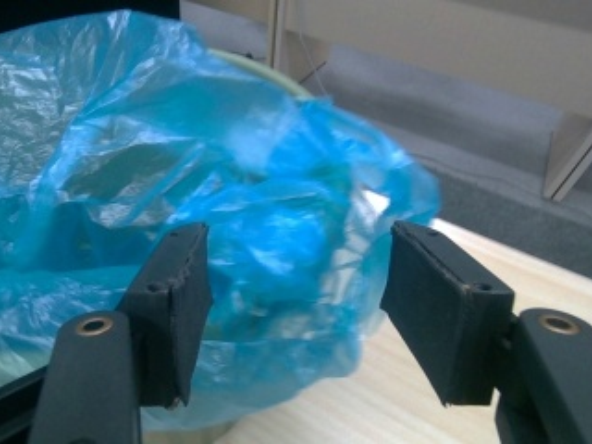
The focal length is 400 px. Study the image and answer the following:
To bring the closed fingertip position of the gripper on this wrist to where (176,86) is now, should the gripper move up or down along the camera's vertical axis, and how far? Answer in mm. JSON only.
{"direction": "up", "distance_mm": 72}

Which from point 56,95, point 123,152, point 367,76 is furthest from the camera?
point 367,76

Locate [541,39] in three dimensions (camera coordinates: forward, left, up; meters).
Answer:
(1.268, -0.734, 0.549)

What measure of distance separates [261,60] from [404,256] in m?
2.09

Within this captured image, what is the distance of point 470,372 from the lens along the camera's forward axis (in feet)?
0.25

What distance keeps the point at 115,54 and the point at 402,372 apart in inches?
11.81

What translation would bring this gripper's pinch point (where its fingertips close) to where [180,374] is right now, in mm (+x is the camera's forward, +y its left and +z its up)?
(-38, 21, -23)

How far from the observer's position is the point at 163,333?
0.07 metres

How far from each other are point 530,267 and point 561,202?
132.8cm

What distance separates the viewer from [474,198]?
1499 mm

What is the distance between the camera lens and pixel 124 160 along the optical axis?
0.17 metres

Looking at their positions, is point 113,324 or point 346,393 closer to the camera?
point 113,324

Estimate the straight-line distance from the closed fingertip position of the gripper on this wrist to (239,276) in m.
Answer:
0.04

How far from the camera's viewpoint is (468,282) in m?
0.08

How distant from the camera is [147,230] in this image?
162 mm

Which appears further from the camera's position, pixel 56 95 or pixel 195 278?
pixel 56 95

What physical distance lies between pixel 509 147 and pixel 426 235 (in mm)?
1904

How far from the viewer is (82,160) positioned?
15.9 centimetres

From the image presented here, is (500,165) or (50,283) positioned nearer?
(50,283)

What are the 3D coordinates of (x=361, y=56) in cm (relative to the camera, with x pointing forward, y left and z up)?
(223.8, -35.5, 90.9)

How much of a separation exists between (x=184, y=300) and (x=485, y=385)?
0.06m

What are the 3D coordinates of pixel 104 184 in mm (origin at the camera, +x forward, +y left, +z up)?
(163, 81, 16)

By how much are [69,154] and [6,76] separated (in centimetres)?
6.9

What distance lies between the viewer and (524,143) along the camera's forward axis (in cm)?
179.9

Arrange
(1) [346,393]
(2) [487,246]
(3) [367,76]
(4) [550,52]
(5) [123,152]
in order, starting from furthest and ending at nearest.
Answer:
(3) [367,76] → (4) [550,52] → (2) [487,246] → (1) [346,393] → (5) [123,152]

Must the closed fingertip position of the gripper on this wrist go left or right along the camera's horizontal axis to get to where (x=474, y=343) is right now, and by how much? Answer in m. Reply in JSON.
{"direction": "right", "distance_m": 0.033}

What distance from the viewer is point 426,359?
8.7 cm
